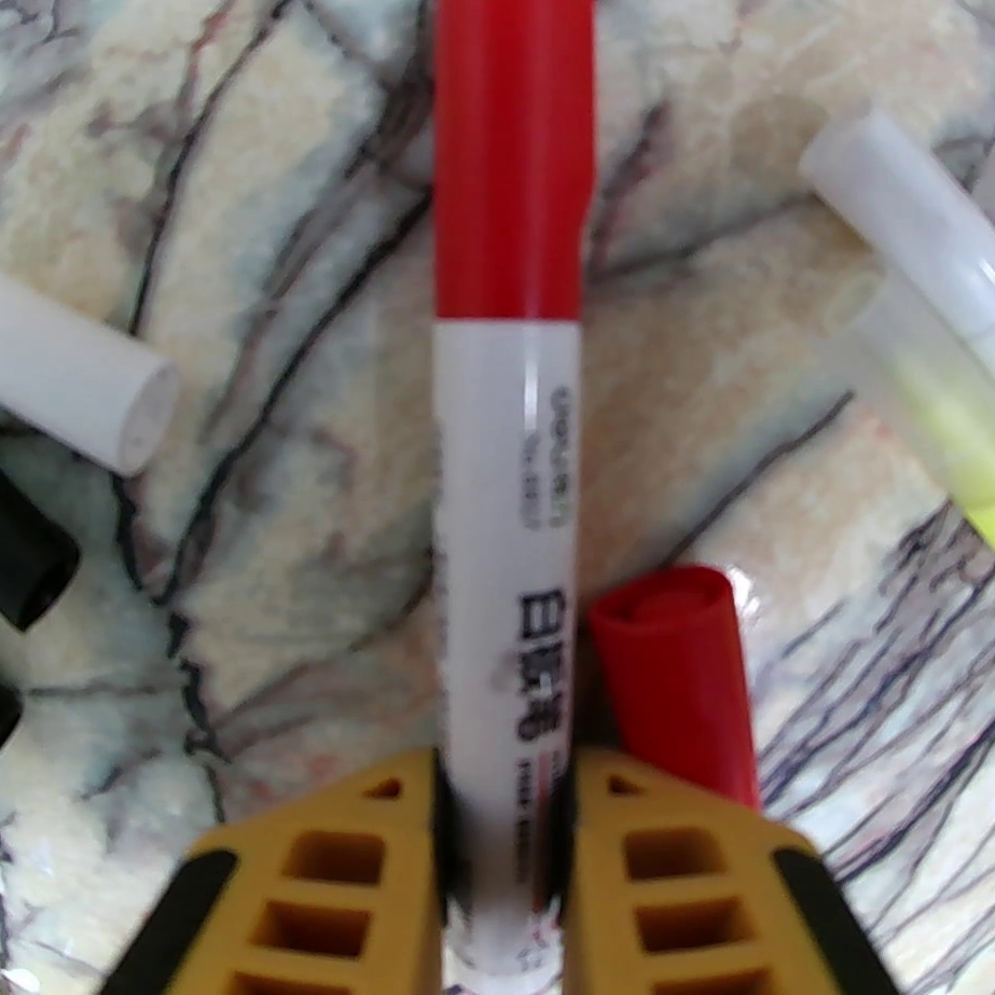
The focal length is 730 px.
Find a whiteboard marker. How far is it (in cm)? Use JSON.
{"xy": [515, 35], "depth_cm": 6.4}
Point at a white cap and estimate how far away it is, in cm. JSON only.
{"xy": [98, 391], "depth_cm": 7.1}
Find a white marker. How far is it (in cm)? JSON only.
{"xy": [865, 165], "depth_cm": 7.0}
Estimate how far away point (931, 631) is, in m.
0.09
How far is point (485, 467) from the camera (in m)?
0.07
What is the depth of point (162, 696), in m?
0.09
